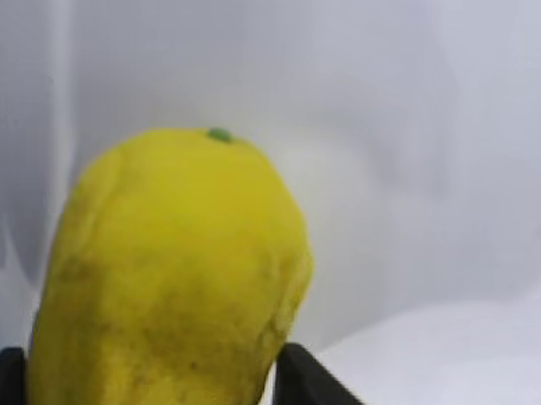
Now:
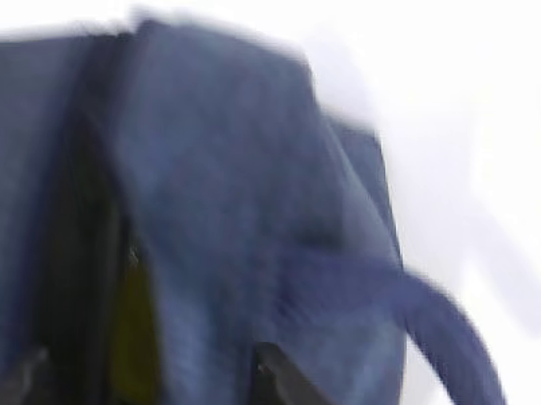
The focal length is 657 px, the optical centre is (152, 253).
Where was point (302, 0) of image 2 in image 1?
out of view
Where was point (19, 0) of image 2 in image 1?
out of view
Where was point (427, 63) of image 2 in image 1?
out of view
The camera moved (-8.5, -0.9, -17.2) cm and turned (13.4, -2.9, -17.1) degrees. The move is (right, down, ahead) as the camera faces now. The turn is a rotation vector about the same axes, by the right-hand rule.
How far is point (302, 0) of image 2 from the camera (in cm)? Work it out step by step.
In image 1: out of view, so can't triangulate
Depth ≈ 31.5 cm
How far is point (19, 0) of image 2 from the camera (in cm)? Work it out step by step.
In image 1: out of view, so can't triangulate
Depth ≈ 38.7 cm
